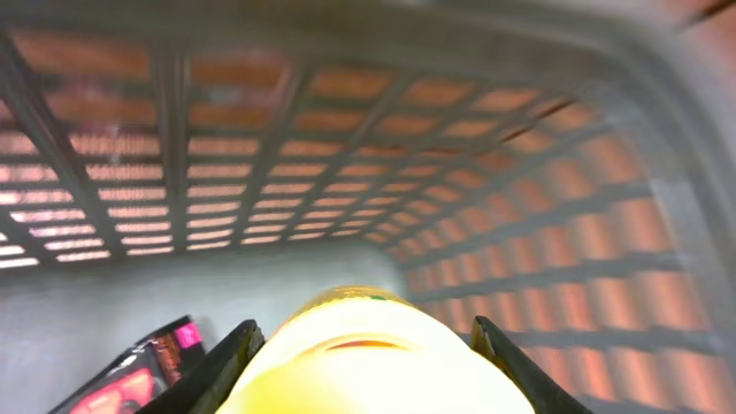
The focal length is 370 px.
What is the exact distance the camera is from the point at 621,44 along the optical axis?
140mm

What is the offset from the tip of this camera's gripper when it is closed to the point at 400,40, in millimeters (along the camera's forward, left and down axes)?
(19, -11, -85)

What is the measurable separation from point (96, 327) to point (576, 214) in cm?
29.9

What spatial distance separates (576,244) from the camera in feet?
0.633

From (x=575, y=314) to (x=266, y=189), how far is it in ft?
0.582

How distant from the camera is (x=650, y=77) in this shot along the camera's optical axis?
150 mm

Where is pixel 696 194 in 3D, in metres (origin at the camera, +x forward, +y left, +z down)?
(0.155, -0.137, -0.005)

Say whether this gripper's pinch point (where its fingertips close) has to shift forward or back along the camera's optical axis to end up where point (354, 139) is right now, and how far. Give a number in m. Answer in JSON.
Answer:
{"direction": "forward", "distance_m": 0.072}

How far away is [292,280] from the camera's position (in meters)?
0.304

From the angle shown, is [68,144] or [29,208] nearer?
[68,144]

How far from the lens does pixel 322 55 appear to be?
0.373ft

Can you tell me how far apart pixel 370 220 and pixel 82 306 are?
20.2 cm

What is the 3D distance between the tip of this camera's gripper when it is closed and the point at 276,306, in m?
0.216

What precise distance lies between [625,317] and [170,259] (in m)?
0.281

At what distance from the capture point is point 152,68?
0.105 m

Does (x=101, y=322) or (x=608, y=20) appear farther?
(x=101, y=322)

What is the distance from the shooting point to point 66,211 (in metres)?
0.171

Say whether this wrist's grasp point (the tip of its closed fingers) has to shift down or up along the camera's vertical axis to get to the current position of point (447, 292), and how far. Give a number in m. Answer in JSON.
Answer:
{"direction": "down", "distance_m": 0.029}

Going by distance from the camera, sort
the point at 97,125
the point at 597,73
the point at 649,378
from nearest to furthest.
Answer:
the point at 97,125, the point at 597,73, the point at 649,378

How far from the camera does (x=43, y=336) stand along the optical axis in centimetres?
22.9

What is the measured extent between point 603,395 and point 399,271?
0.170m

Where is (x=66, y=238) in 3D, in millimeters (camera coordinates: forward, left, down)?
(198, 163, 17)

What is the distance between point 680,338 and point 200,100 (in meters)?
0.216

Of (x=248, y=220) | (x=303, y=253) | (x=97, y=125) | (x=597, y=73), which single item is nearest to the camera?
(x=97, y=125)

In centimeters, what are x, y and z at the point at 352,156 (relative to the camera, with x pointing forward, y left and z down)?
(18.1, 0.8, -2.5)

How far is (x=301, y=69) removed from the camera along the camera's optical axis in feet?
0.386
